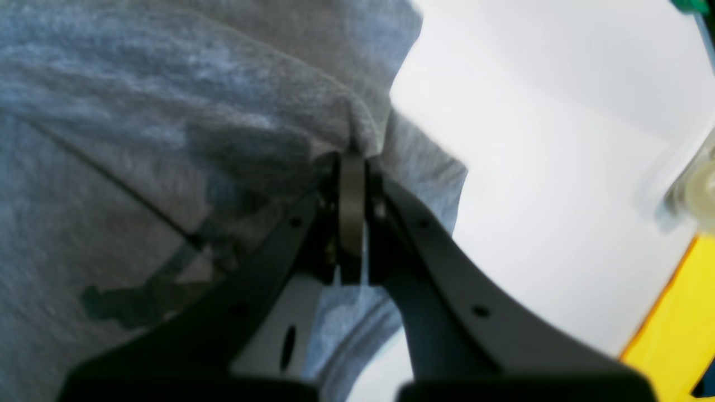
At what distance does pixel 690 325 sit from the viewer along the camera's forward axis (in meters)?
0.290

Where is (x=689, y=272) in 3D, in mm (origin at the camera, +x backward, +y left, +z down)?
(-264, -290, 63)

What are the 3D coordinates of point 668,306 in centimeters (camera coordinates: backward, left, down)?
(-27.1, -28.0, 9.5)

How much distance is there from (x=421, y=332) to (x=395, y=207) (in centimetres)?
3.4

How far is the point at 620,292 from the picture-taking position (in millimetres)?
249

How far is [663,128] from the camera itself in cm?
21.0

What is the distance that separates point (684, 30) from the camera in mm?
191

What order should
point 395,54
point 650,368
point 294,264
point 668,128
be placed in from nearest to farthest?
point 294,264 → point 395,54 → point 668,128 → point 650,368

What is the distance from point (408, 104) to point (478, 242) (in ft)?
0.329

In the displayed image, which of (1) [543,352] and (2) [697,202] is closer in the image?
(1) [543,352]

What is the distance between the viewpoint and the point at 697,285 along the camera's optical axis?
0.896 ft

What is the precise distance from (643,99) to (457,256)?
221 millimetres

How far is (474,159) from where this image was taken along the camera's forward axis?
0.593ft

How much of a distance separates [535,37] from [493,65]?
0.030m

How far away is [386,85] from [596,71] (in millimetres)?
137

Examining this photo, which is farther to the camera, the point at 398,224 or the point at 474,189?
the point at 474,189

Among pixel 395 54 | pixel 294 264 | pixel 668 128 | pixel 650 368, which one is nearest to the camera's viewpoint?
pixel 294 264

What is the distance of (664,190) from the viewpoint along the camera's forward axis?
22.7cm

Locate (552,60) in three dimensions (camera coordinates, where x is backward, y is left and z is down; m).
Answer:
(-0.175, -0.111, -0.081)

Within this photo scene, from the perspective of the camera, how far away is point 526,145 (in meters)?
0.186

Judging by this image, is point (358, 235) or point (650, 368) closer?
point (358, 235)

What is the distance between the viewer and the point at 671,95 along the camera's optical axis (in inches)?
7.98

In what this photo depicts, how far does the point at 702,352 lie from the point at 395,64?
1.453ft
